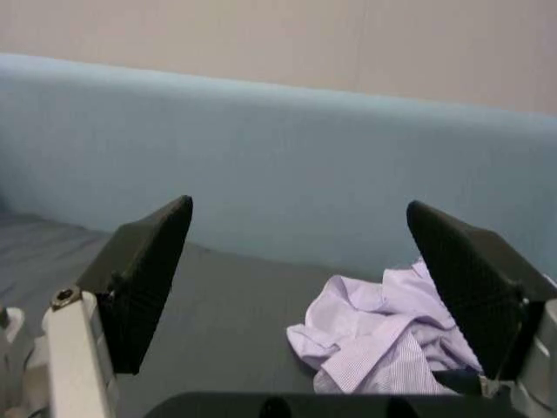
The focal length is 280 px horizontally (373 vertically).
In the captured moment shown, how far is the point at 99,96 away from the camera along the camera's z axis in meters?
0.76

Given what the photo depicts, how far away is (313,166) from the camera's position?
741 mm

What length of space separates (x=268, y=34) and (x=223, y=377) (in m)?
0.60

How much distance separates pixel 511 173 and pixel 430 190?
0.20m

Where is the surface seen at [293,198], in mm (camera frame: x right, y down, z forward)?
(49, -26, 775)

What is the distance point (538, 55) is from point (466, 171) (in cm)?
24.0

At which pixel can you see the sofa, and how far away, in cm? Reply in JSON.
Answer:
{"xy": [261, 174], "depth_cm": 76.6}

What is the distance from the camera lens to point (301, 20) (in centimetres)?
69.9

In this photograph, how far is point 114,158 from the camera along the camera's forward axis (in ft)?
2.64

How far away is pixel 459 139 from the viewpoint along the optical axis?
68.4 cm

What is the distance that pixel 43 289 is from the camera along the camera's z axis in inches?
24.02

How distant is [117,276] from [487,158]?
2.779ft

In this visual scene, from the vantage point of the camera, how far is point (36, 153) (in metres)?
0.84

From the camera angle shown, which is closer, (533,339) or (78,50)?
(533,339)

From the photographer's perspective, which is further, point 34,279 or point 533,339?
point 34,279

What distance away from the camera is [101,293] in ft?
0.25

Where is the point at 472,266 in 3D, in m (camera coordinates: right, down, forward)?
(0.065, 0.014, 0.093)
